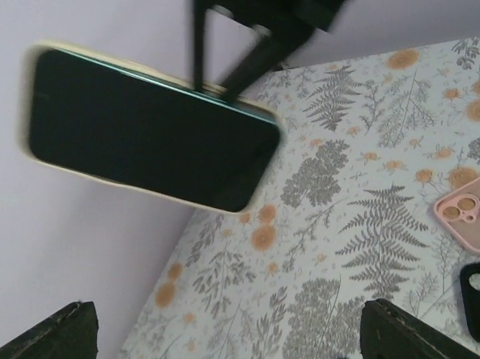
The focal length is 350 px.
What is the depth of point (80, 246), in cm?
47.4
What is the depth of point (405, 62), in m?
0.551
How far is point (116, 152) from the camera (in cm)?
20.8
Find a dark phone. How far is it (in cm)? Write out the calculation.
Pixel: (134, 131)
Opposite edges: (31, 99), (266, 169)
Size in pixels = √((266 - 31)² + (169 - 99)²) = 245 px
Real size ≈ 14.1 cm
Distance from the camera = focal length · real size / size in pixels = 350 · 14.1 / 245 = 20.1 cm
